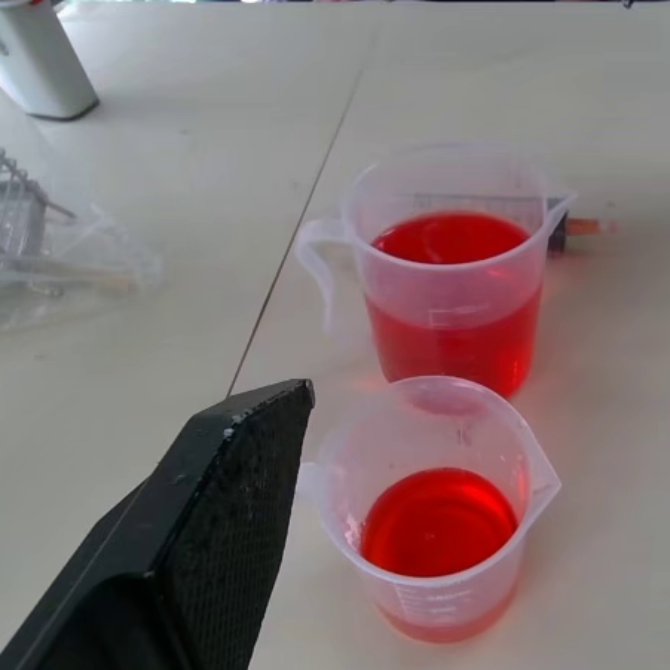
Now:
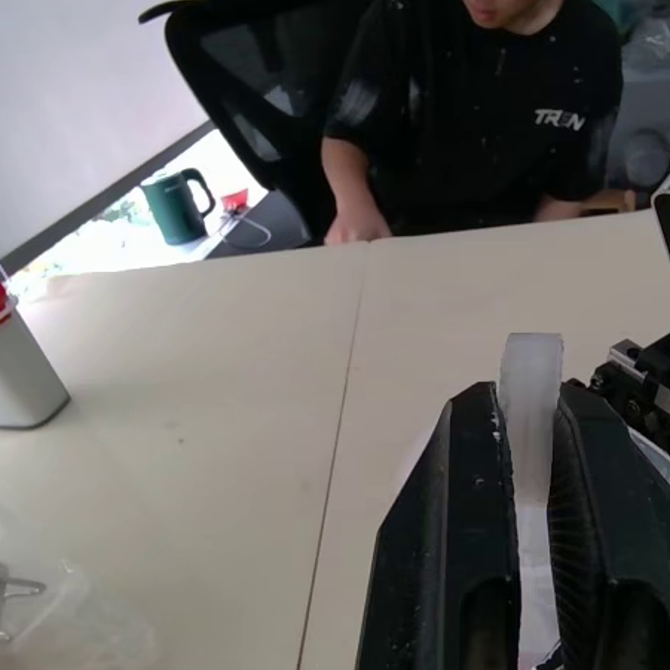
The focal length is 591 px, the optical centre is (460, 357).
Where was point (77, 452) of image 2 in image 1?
[104, 142]
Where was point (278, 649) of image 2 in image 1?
[254, 285]
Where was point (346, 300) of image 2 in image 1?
[355, 51]
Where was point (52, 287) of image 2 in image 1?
[84, 9]
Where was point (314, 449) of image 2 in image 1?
[304, 160]
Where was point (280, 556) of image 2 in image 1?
[264, 229]
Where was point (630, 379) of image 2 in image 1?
moved
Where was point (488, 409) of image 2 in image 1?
on the gripper
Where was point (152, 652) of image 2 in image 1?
[158, 275]
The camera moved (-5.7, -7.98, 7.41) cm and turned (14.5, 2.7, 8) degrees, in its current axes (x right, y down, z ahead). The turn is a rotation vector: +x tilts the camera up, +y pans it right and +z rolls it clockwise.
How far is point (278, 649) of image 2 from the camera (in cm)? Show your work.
Same point in image 1: (254, 285)
Lens distortion: small
Corrected for the turn = (254, 285) rotated by (-14.5, -2.7, -8) degrees = (223, 467)
Shift in y = 467 − 649 = -182 px
Pixels from centre = 467 − 357 = 110 px
Depth = (focal length × move down − pixels from centre × move ahead) ÷ shift = (591 × (-7.98) − 110 × 7.41) ÷ (-182) = (-4716.18 − 815.1) ÷ (-182) = -5531.28 ÷ (-182) = 30.4 cm
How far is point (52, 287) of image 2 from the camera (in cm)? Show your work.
Same point in image 1: (84, 9)
Lens distortion: too large to triangulate
Estimated depth ≈ 64.2 cm
